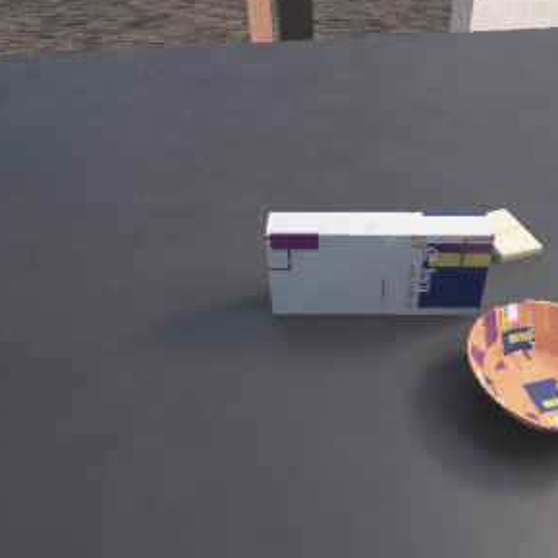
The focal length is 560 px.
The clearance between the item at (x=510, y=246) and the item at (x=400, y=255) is 4.2 centimeters.
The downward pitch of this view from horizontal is 42°.
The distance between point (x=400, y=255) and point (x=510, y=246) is 12.4 centimeters.
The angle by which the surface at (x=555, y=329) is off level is 56°.
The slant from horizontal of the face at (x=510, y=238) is 0°.
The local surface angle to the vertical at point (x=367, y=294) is 0°.
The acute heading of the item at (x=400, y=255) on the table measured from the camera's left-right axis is 5°.
